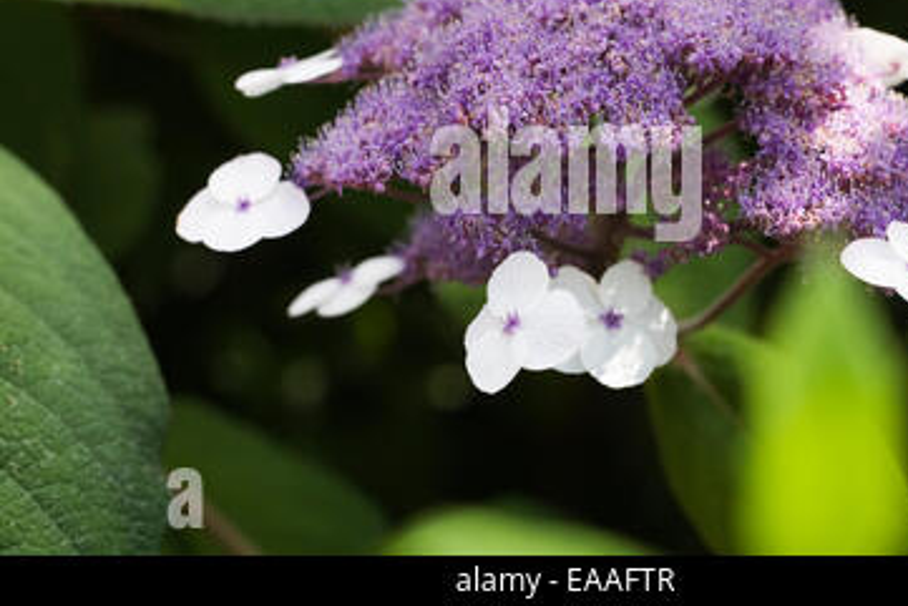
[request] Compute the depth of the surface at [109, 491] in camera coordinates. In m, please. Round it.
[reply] about 0.41 m
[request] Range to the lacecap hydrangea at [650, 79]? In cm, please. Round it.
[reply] about 40 cm
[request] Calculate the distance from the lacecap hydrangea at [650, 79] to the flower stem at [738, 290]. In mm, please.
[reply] about 56 mm
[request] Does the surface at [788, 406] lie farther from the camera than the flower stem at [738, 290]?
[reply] nope
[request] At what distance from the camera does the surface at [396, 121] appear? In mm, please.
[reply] about 408 mm
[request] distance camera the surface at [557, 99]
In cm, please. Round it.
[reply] about 40 cm
